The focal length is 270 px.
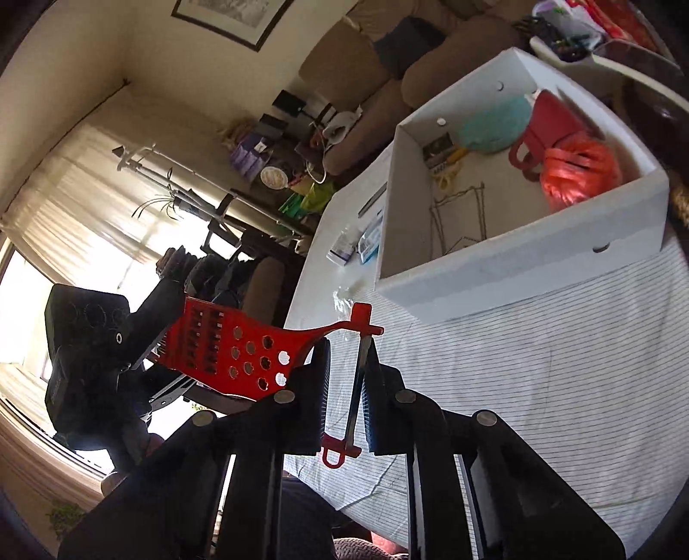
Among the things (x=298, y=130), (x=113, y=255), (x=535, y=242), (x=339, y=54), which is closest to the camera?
(x=535, y=242)

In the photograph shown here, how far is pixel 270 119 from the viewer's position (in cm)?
180.3

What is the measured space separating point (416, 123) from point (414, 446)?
0.559 metres

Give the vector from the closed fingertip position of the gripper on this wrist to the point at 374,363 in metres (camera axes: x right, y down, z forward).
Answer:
(0.011, -0.004, -0.033)

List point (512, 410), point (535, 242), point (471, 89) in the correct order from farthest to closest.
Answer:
point (471, 89) > point (512, 410) > point (535, 242)

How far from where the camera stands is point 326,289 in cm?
64.0

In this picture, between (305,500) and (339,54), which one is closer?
(305,500)

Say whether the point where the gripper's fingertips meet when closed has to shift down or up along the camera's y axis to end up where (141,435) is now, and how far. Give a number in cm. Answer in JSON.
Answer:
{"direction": "down", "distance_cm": 6.7}

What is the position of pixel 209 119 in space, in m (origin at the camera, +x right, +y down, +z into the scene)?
(-1.255, -1.493, 1.959)

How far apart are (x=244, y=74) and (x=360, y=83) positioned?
102.5 cm

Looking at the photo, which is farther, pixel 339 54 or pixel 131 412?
pixel 339 54

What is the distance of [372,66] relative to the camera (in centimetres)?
121.3

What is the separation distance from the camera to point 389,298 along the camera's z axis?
11.49 inches

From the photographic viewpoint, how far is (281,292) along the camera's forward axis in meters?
1.274

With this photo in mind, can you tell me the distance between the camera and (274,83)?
1.642 metres

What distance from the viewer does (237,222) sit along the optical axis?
189.9cm

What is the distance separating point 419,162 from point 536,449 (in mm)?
498

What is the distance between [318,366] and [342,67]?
1.803m

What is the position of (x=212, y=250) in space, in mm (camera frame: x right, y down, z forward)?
(-909, -190, 1709)

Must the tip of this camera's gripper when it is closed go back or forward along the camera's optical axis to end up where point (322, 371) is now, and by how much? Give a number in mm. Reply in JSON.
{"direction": "back", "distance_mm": 37}

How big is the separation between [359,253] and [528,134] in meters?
0.397

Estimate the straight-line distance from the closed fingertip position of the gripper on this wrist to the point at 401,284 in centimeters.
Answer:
15.0

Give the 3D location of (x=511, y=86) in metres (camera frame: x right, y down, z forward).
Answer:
(0.315, -0.357, 0.323)

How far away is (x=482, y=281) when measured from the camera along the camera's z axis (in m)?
0.229

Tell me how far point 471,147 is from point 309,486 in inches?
24.85

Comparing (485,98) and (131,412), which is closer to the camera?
(131,412)

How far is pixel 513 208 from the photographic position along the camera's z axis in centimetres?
29.6
